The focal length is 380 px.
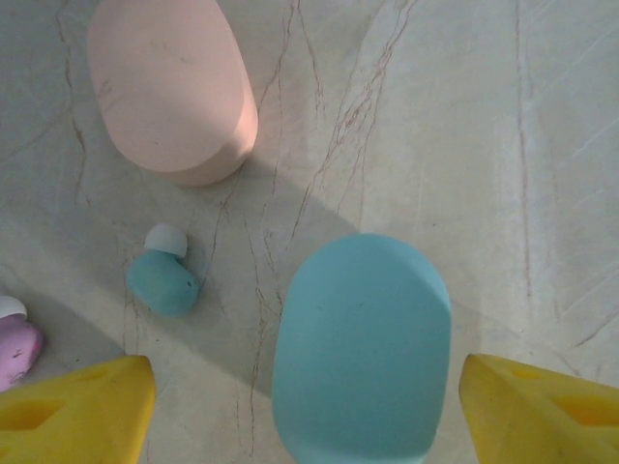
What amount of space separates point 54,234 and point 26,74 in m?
0.059

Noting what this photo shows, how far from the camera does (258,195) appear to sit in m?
0.120

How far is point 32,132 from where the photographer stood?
0.426 feet

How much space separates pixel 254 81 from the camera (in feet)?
0.406

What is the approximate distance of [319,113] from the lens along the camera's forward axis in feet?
0.395

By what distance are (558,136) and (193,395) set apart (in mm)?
135

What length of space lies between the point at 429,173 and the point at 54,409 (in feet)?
0.353

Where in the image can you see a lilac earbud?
(14, 351)

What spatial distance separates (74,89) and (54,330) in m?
0.082

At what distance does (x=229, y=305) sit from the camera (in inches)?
4.60

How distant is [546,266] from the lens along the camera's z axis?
109mm

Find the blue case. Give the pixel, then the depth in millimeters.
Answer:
[363, 349], 87 millimeters

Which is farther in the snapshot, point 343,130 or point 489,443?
point 343,130

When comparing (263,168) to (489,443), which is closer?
(489,443)

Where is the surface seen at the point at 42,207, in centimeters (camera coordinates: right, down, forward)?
(-8.8, -0.9, 12.7)

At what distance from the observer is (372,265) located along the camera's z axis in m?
0.086

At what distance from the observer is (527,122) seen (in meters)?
0.114

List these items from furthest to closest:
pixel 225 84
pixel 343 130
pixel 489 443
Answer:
1. pixel 343 130
2. pixel 225 84
3. pixel 489 443

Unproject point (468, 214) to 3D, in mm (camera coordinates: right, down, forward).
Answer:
(49, -6, 113)
